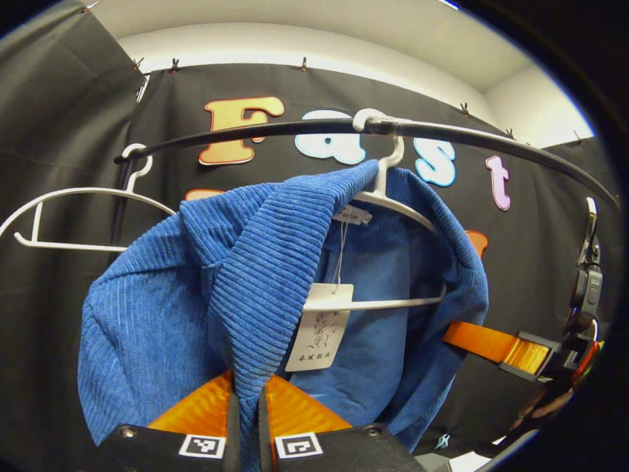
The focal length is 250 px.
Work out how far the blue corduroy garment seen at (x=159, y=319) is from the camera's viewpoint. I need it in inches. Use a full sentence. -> Looking through the camera, the blue corduroy garment seen at (x=159, y=319) is about 4.4 in away.
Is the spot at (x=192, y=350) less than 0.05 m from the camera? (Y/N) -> N
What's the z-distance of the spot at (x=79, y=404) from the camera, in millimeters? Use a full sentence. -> Along the camera's viewing axis, the spot at (x=79, y=404) is 335 mm out.
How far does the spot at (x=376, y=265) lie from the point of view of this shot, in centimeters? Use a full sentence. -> The camera sees the spot at (x=376, y=265) at a depth of 21.5 cm.
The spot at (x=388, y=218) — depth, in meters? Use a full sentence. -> The distance between the lens and the spot at (x=388, y=218) is 0.214 m.
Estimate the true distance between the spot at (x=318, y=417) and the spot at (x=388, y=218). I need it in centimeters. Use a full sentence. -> In the real scene, the spot at (x=318, y=417) and the spot at (x=388, y=218) are separated by 18.0 cm, point to point.
